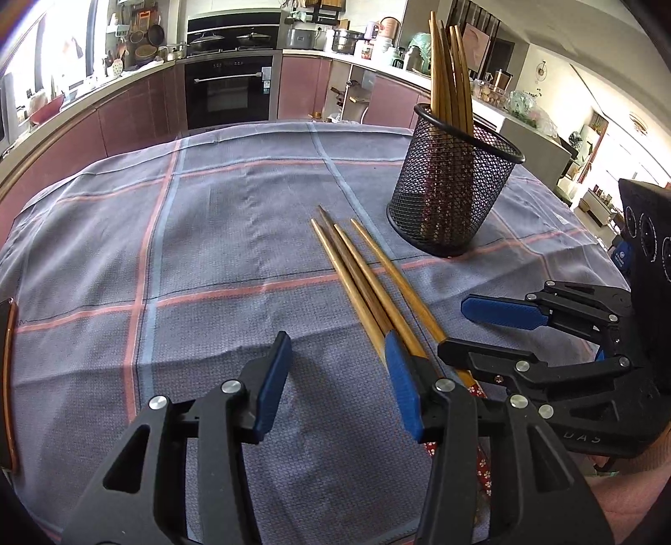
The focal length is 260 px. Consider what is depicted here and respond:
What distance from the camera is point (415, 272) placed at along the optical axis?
6.89 inches

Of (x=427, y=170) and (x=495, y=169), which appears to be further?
(x=427, y=170)

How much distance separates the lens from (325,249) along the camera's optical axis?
173 millimetres

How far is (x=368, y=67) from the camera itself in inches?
42.82

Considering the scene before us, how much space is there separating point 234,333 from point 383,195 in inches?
6.95

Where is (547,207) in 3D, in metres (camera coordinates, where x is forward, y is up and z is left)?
(0.318, 0.107, -0.352)

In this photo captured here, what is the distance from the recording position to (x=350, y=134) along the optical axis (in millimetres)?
303

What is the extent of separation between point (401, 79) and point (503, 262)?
42.04 inches

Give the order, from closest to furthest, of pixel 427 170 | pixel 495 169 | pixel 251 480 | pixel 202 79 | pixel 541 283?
1. pixel 251 480
2. pixel 495 169
3. pixel 427 170
4. pixel 541 283
5. pixel 202 79

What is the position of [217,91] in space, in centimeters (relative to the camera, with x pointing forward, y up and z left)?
(158.4, 149.5, 99.9)

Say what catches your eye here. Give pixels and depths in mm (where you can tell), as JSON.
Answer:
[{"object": "black mesh holder", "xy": [453, 197]}, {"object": "checked tablecloth", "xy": [209, 234], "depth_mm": 164}]

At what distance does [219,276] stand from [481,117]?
802mm

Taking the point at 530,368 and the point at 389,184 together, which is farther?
the point at 389,184

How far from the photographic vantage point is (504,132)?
1.754ft

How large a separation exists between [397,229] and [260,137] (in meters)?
0.194

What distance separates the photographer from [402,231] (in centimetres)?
19.6

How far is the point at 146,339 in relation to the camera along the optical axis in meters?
0.107

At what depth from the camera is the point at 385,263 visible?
0.566 ft
